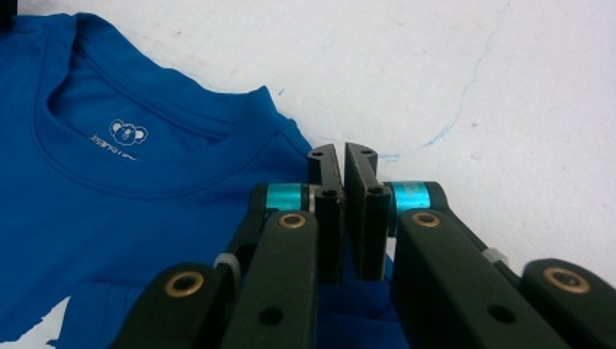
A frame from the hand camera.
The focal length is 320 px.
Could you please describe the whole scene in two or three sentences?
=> A blue garment with a rounded neckline lies on a white surface that has a few faint blue marks on it. In front of it, a black gripper with two fingers and shiny teal parts reaches in from the bottom of the view.
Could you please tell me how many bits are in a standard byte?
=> Eight bits
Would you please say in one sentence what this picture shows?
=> The picture shows a black robotic gripper over a blue shirt laid on a white surface.
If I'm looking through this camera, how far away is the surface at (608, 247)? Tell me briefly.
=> I'd say 4.3 inches.
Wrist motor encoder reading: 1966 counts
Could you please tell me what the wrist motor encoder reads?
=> 1966 counts
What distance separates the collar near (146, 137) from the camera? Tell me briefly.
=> The collar near (146, 137) sits about 5.3 inches away.
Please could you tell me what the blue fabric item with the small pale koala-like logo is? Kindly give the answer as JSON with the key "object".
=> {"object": "shirt"}
